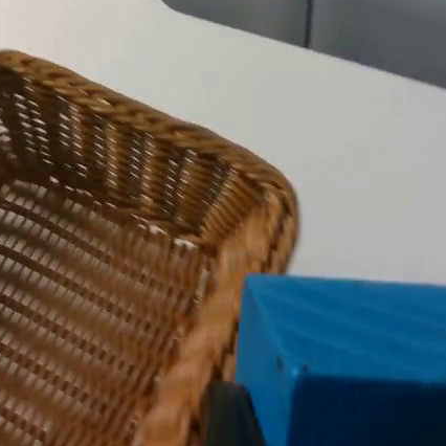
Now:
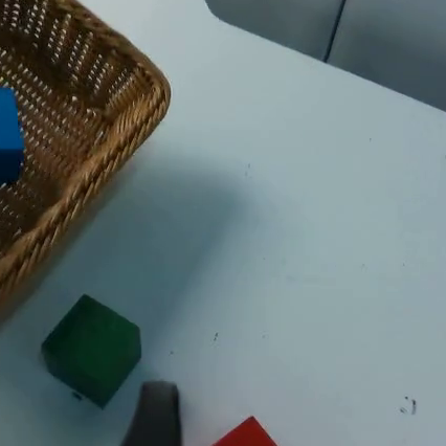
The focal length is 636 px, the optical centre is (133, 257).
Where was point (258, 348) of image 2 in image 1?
out of view
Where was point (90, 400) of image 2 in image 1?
out of view
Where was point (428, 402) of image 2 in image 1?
out of view
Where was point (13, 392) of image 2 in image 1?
out of view
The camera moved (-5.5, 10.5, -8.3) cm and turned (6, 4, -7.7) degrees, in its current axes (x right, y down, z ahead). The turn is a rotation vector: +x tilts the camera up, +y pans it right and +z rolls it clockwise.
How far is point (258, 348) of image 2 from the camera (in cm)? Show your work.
Same point in image 1: out of view, so can't triangulate
Depth ≈ 48.1 cm
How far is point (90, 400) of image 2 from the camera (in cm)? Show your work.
Same point in image 1: out of view, so can't triangulate
Depth ≈ 45.8 cm
